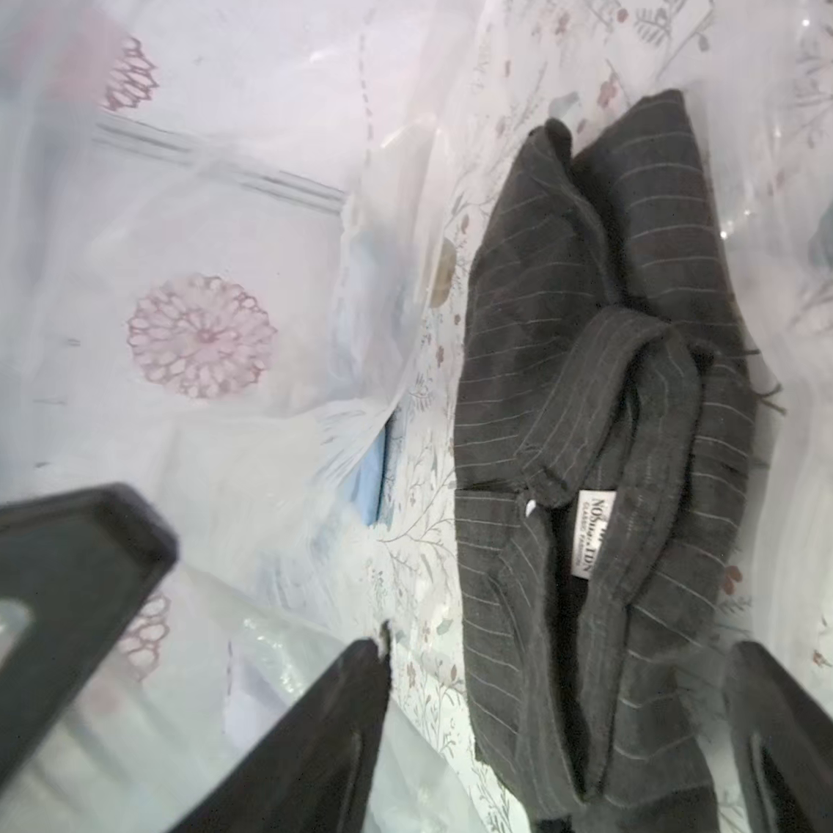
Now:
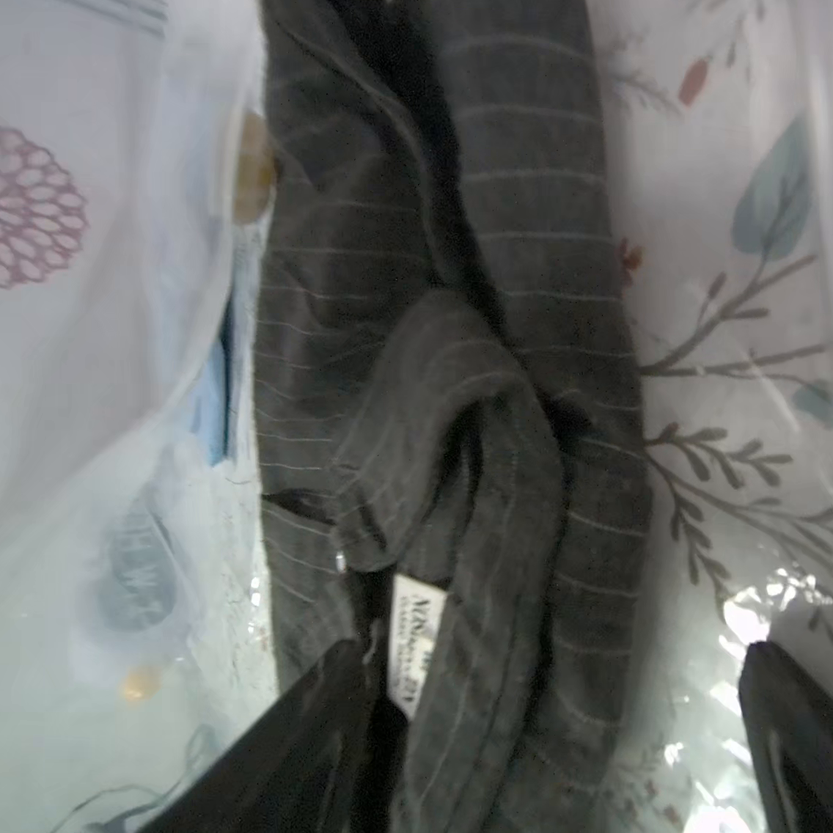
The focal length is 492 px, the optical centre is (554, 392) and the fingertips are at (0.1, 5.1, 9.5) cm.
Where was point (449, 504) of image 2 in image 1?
[619, 434]
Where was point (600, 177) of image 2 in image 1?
[712, 228]
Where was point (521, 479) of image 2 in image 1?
[671, 396]
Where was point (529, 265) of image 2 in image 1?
[674, 274]
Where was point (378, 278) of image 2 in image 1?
[567, 307]
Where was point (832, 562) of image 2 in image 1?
out of view
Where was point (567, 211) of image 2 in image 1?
[694, 245]
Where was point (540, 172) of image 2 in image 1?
[679, 226]
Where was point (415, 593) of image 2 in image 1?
[594, 498]
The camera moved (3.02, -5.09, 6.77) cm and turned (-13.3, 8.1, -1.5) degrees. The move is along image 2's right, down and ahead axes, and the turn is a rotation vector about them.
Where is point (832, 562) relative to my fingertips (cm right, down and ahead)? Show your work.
Same point in image 1: out of view, so can't triangulate
Estimated depth ≈ 8.9 cm
Right of the camera ≈ 5.0 cm
Down from the camera ≈ 2.9 cm
From the fingertips = (right, down, depth) - fingertips = (5.0, 2.9, 8.9) - (0.1, 5.1, 9.5) = (4.9, -2.2, -0.6) cm
Is that point where the fingertips would close? no
